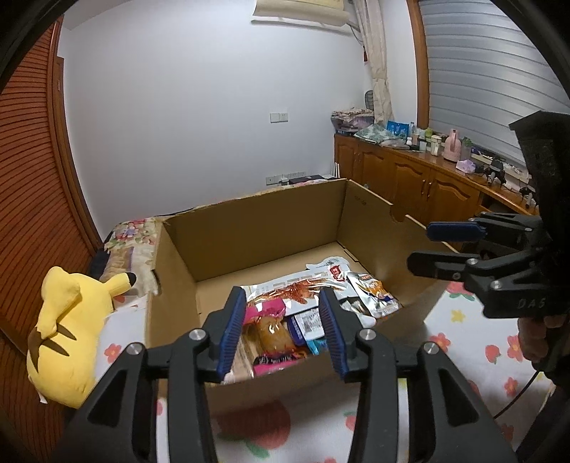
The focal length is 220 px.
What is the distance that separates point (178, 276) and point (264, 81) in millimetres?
1878

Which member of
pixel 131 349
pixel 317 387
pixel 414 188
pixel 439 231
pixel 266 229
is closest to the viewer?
pixel 131 349

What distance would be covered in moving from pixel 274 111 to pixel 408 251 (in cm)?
186.1

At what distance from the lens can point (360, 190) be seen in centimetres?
32.5

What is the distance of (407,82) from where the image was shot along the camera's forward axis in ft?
4.37

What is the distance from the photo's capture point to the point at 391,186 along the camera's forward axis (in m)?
1.52

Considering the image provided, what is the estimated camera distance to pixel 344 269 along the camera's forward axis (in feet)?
1.02

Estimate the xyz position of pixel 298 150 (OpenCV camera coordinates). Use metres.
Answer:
(0.148, -0.827, 2.006)

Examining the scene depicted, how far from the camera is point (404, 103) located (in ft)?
4.82

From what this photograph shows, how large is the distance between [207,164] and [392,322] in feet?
6.25

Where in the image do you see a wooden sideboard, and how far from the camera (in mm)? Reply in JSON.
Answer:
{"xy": [410, 178], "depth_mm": 1322}

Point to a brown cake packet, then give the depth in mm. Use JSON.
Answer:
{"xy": [274, 335], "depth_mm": 228}

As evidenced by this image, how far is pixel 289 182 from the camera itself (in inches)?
83.66

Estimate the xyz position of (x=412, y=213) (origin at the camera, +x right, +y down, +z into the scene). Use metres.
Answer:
(0.941, -0.165, 1.402)

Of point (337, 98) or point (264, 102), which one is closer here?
point (264, 102)

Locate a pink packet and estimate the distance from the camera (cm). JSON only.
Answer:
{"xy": [267, 310], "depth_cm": 26.1}

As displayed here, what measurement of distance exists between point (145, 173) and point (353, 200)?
1854 millimetres

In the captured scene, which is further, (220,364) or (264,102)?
(264,102)

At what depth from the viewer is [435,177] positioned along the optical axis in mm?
1107

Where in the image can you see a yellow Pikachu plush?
[68,335]

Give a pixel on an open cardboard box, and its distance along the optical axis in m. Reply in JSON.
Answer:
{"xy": [257, 221], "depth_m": 0.328}

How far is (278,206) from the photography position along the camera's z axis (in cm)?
33.1
